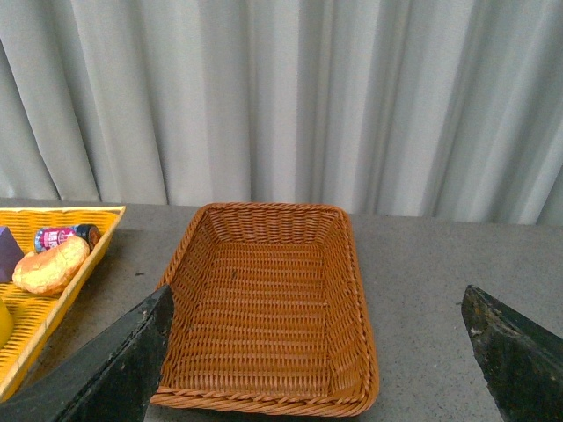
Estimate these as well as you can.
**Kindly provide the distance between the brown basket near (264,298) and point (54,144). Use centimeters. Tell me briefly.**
Somewhere around 50.2 centimetres.

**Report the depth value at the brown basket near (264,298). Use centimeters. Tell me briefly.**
Approximately 47.4 centimetres.

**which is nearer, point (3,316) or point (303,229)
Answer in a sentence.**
The closer one is point (3,316).

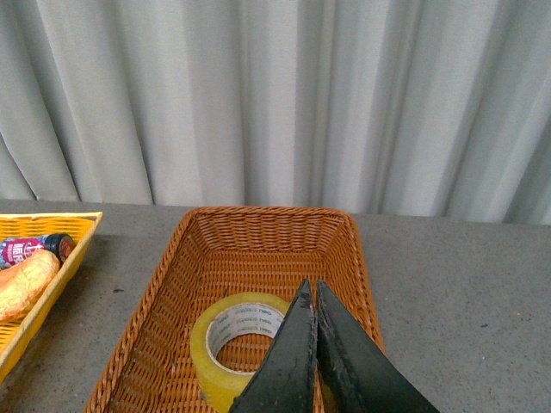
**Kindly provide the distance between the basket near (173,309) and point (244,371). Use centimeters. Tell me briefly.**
Somewhere around 10.9 centimetres.

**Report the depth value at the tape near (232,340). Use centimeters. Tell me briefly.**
Approximately 38.1 centimetres.

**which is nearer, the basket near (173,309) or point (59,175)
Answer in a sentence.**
The closer one is the basket near (173,309).

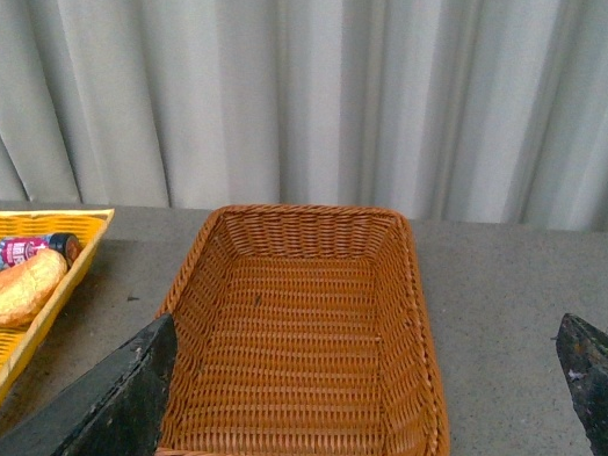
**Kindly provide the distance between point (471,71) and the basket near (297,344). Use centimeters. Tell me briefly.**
Somewhere around 43.3 centimetres.

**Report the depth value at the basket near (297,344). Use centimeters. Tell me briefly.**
Approximately 46.0 centimetres.

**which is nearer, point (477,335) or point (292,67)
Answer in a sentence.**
The closer one is point (477,335).

